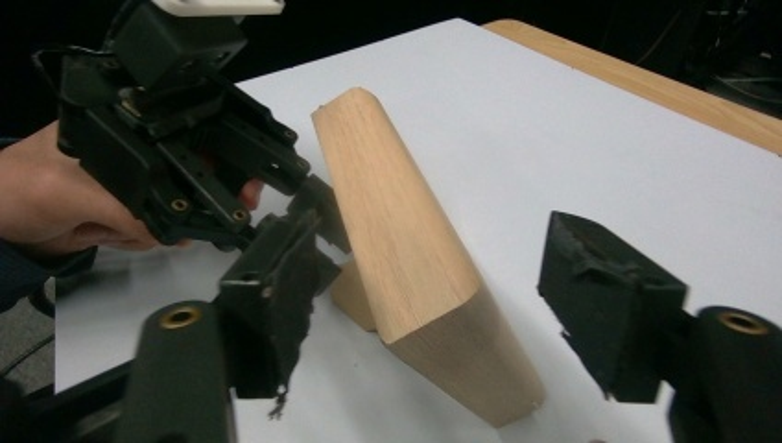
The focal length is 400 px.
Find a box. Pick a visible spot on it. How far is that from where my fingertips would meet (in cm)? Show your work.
Where the fingertips would meet: at (422, 244), depth ≈ 11.2 cm
Box: at (415, 268), depth ≈ 11.1 cm
Forward = object depth - fingertip depth = 11.1 - 11.2 = -0.1 cm
Right of the fingertips ≈ -0.2 cm
Down from the fingertips ≈ 0.7 cm
Distance = sqrt(forward^2 + right^2 + down^2) = sqrt((-0.1)^2 + (-0.2)^2 + 0.7^2) = 0.7 cm
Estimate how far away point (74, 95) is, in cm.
15.1
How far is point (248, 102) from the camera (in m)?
0.208
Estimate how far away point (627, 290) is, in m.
0.066
